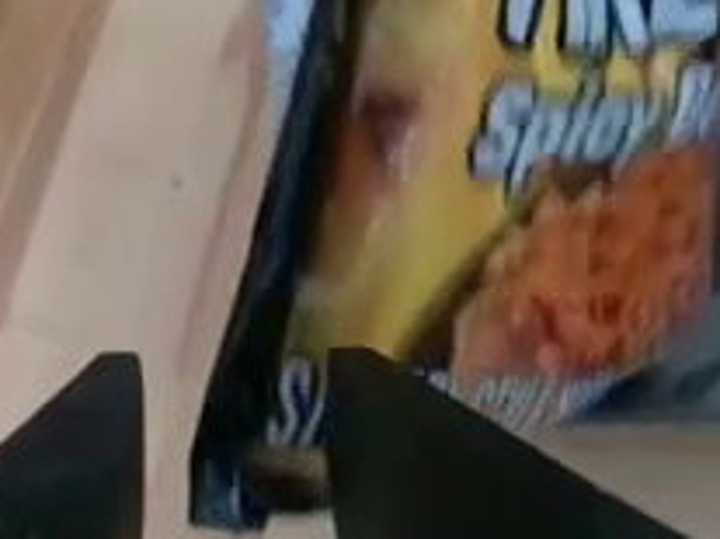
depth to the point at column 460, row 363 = 13.1 cm
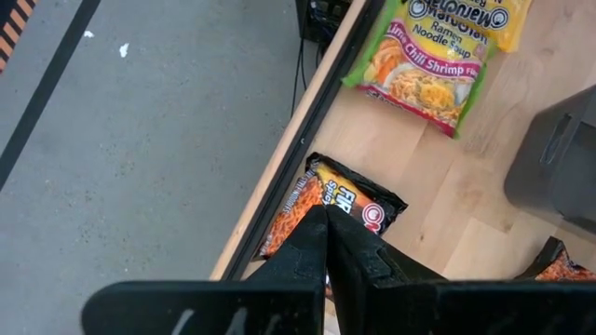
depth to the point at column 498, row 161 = 35.3 cm
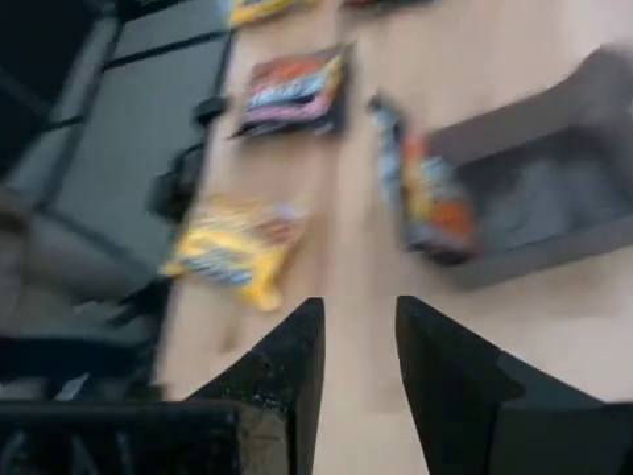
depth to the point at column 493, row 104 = 42.4 cm
